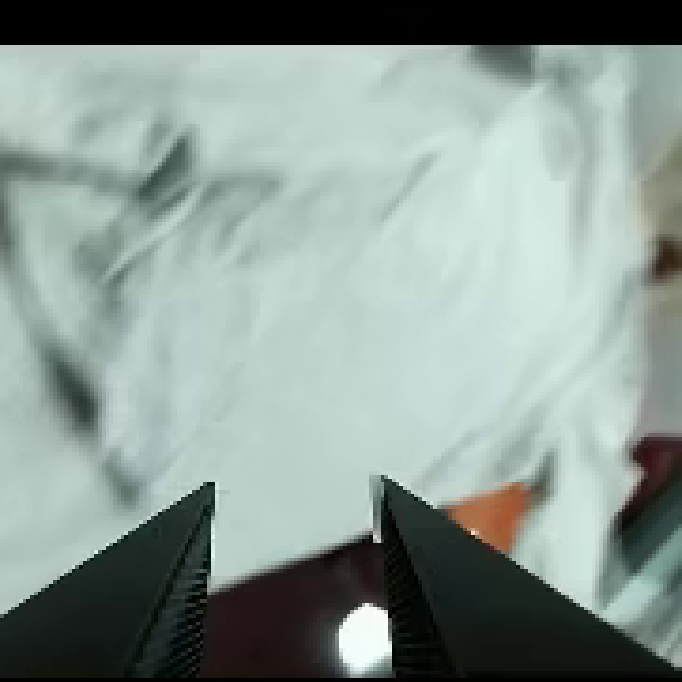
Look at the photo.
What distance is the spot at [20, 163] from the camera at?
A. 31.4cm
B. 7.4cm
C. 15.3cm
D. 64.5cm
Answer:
A.
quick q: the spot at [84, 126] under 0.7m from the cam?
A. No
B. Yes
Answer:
B.
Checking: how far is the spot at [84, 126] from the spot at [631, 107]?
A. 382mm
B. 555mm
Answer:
B.
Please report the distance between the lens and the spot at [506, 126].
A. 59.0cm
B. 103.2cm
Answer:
A.
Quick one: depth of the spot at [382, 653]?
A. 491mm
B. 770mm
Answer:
A.
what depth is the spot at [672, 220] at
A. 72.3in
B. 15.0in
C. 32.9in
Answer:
C.
